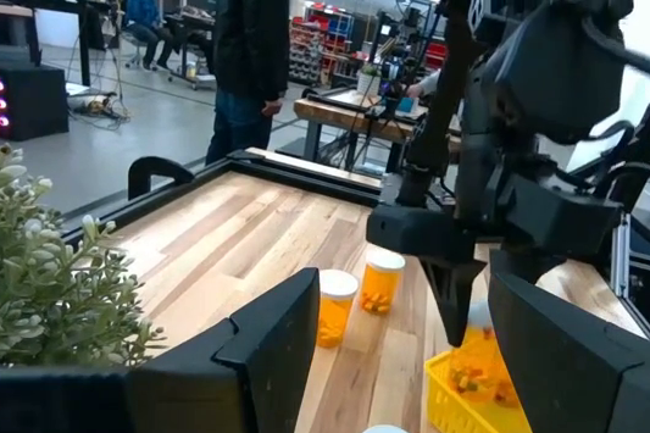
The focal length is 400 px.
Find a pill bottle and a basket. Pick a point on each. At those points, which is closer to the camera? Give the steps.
Pill bottle: pixel (338, 281), depth ≈ 38.8 cm
Basket: pixel (465, 420), depth ≈ 29.8 cm
Compare the depths: 29.8 < 38.8
Closer: basket
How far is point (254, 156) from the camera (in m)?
0.838
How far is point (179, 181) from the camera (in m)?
0.649
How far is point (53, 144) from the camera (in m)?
2.825
